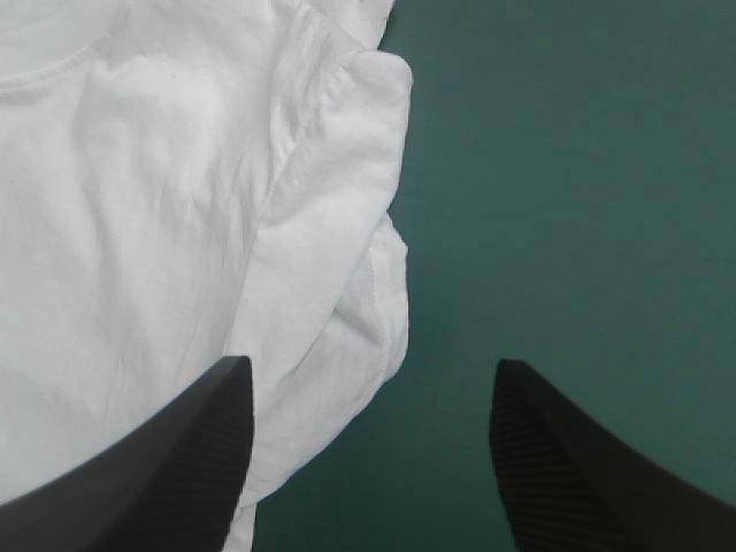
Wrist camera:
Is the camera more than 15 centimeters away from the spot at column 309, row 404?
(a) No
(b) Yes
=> (b)
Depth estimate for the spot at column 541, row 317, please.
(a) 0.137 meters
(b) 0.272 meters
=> (b)
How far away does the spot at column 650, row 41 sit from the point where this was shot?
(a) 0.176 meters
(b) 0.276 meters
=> (b)
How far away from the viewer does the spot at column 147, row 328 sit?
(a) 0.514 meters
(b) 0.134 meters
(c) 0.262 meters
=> (c)
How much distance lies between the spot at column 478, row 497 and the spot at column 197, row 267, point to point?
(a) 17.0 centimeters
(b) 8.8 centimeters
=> (a)
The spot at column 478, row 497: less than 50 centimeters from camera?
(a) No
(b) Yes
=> (b)
